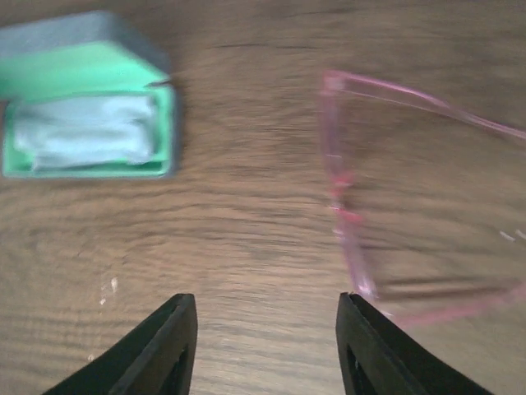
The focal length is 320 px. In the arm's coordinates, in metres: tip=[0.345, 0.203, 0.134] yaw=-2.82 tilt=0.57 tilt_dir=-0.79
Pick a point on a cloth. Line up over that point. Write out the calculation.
Cloth: pixel (86, 131)
Spot straight below the gripper: (316, 262)
Error right in the image ≈ -0.177 m
Error up in the image ≈ 0.097 m
Image right, in the arm's axes = (cos(yaw), sin(yaw)) = (cos(-2.82), sin(-2.82)) = (-0.949, -0.316)
Image up, in the arm's axes = (-sin(yaw), cos(yaw)) = (0.316, -0.949)
Move = error right × image right + error up × image up = -0.177 × (-0.949, -0.316) + 0.097 × (0.316, -0.949) = (0.199, -0.036) m
Target = tip + move = (0.345, 0.203) + (0.199, -0.036) = (0.544, 0.167) m
Distance to move = √(0.199² + (-0.036)²) = 0.202 m
Already lined up (within 0.02 m)? 0.202 ≥ 0.02, so no
